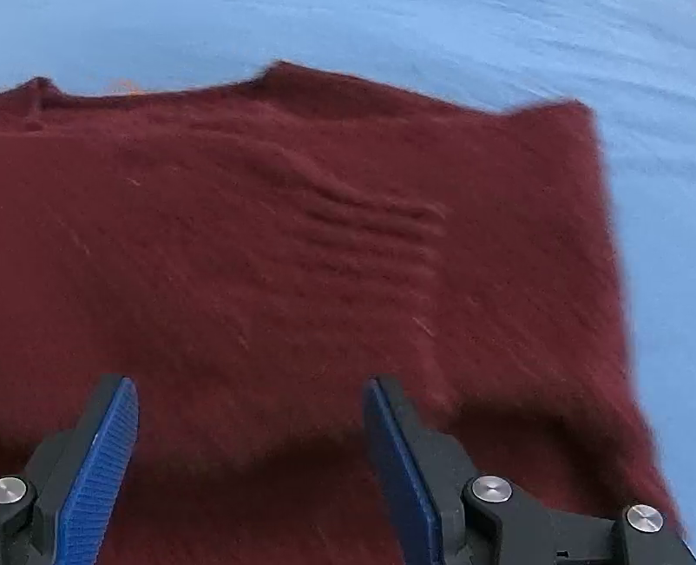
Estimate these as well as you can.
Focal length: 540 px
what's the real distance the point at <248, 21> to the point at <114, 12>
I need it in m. ~0.132 metres
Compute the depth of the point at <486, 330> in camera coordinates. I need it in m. ~0.177 metres
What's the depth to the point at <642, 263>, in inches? ~9.0 inches
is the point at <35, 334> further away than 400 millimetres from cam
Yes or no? No
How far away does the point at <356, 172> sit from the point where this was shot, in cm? ~22.5 centimetres
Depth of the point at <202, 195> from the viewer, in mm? ~213 millimetres
